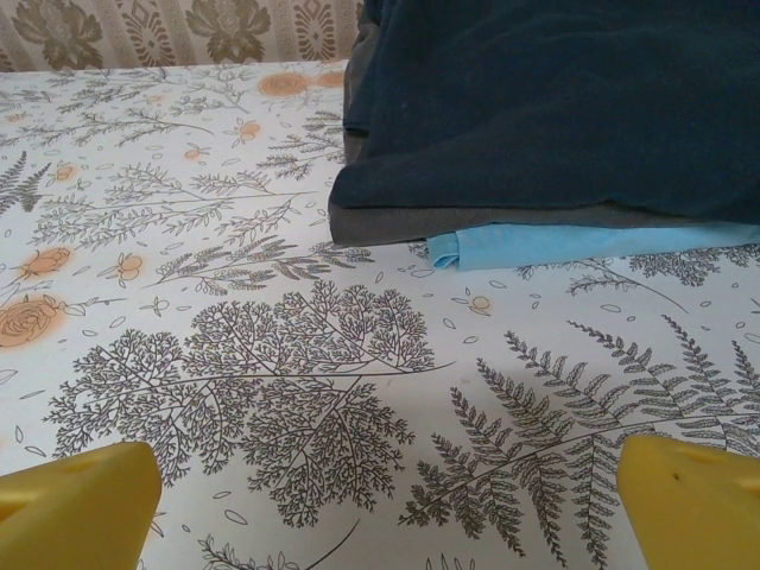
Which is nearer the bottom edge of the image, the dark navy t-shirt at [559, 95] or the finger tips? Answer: the finger tips
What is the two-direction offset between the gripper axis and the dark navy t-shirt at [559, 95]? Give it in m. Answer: 0.08m to the right and 0.06m up
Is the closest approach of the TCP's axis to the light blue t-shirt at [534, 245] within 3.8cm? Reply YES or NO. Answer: NO
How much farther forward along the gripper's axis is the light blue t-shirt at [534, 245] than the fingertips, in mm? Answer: 132mm
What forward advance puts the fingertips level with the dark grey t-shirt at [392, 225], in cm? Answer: 14cm
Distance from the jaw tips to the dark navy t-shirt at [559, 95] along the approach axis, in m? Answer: 0.15m
